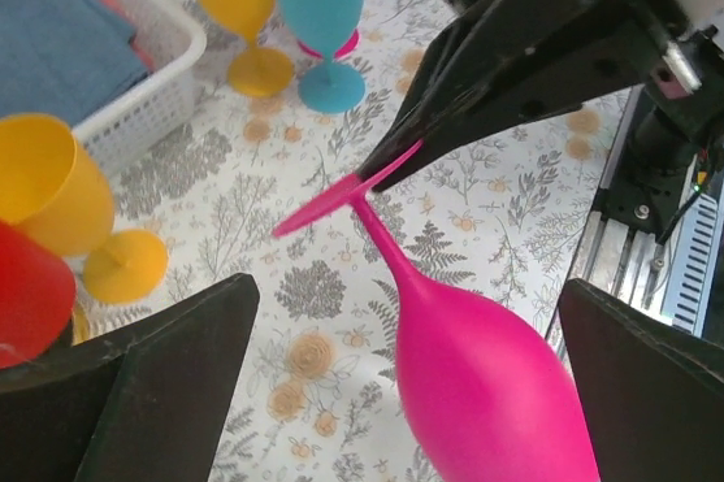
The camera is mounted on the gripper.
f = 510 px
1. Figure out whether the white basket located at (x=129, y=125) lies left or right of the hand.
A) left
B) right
A
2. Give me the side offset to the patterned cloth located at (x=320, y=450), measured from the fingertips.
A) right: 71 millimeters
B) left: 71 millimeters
B
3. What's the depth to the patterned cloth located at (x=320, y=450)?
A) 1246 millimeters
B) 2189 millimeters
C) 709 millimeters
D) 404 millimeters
D
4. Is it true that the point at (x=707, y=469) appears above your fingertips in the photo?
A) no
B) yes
A
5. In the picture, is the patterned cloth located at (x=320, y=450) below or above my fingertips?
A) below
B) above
A
